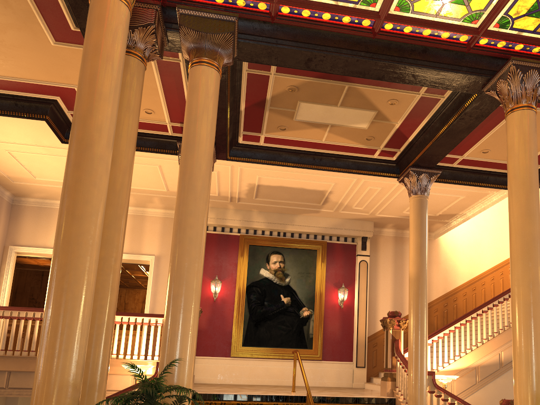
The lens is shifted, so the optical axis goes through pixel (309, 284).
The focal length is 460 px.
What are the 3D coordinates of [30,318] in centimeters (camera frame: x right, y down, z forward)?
(-511, 64, 852)

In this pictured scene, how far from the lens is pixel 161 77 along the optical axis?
6.74 metres

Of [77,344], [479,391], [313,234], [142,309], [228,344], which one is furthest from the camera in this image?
[142,309]

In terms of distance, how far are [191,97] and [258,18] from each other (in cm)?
137

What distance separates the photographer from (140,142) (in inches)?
334

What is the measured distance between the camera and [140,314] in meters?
8.88

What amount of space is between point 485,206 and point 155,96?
26.9ft

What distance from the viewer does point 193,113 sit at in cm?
496

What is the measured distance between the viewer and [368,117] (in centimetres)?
761

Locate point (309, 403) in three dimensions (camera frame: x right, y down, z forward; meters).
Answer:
(0.09, 2.08, 7.97)

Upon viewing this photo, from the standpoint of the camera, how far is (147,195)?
470 inches

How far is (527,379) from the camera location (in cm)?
514

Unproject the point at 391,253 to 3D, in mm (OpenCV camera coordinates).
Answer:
(2605, -944, 14049)

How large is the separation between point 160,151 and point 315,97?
322cm

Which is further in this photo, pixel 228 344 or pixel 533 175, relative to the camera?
pixel 228 344

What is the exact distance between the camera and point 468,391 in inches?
384

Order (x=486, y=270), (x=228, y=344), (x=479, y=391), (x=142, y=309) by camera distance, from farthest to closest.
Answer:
1. (x=142, y=309)
2. (x=486, y=270)
3. (x=228, y=344)
4. (x=479, y=391)

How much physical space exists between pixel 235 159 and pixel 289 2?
3.83 meters

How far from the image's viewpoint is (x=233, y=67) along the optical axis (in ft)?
20.7

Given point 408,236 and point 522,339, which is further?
point 408,236

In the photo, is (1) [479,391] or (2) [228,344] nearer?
(1) [479,391]

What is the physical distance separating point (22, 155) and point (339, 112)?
7.01 m

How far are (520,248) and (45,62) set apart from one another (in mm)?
6909
